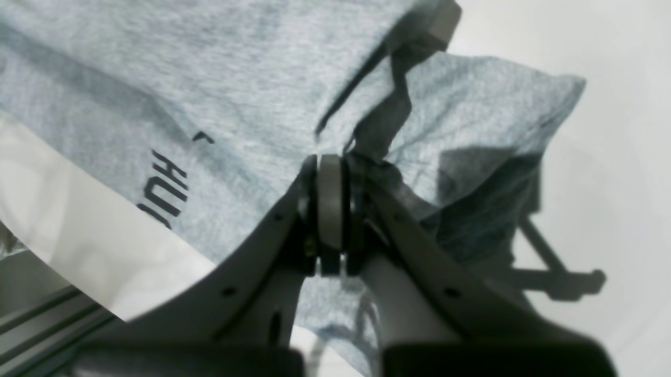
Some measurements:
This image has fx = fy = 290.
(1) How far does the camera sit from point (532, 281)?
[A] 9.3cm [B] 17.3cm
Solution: [B] 17.3cm
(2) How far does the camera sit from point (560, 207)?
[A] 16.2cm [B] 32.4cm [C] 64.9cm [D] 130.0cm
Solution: [A] 16.2cm
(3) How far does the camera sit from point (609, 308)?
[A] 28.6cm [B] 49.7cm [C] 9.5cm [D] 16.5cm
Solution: [D] 16.5cm
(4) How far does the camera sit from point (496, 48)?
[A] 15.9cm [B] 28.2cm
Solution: [A] 15.9cm
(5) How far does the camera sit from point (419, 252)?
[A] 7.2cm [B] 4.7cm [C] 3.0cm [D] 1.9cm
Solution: [A] 7.2cm
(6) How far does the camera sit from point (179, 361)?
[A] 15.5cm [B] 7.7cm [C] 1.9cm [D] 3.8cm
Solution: [D] 3.8cm
